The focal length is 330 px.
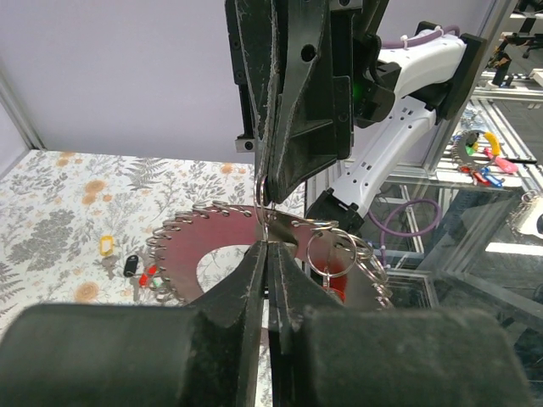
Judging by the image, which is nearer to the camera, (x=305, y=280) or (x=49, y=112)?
(x=305, y=280)

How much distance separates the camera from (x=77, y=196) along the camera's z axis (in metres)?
0.724

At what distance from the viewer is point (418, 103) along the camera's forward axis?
493 mm

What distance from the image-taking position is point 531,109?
3.529 ft

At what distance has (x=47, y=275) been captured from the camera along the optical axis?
58.4cm

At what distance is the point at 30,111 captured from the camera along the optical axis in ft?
2.681

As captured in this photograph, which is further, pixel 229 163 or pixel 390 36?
pixel 229 163

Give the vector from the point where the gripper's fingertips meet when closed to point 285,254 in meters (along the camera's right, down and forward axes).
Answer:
(0.008, -0.001, -0.027)

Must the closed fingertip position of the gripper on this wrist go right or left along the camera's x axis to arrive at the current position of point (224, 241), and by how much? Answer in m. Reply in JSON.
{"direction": "left", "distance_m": 0.024}

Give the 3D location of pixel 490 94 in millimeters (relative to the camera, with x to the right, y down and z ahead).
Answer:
(732, -383, 1099)

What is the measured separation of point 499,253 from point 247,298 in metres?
0.727

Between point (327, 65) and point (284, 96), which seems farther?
point (327, 65)

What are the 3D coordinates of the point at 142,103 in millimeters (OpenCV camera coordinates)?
(-309, -247, 777)

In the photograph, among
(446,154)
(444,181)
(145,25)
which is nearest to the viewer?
(145,25)

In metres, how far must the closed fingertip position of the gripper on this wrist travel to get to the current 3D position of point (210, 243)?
0.054

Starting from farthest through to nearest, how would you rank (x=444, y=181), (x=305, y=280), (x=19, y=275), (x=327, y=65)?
(x=444, y=181), (x=19, y=275), (x=327, y=65), (x=305, y=280)

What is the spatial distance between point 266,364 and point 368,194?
295 millimetres

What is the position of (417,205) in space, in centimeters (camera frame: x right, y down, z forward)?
(31.9, -0.5, 72.8)

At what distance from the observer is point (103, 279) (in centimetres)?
58.0

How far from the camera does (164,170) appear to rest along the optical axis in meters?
0.792

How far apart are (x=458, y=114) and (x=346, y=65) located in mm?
621

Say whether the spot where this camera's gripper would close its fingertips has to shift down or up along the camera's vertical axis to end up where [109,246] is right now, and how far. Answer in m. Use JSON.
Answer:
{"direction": "down", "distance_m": 0.055}

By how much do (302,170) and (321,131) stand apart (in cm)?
2.9

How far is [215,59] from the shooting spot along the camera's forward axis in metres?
0.690

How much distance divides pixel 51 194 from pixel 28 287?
242 millimetres

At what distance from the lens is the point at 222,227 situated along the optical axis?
0.185m

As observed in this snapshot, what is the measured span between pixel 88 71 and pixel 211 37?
0.988ft
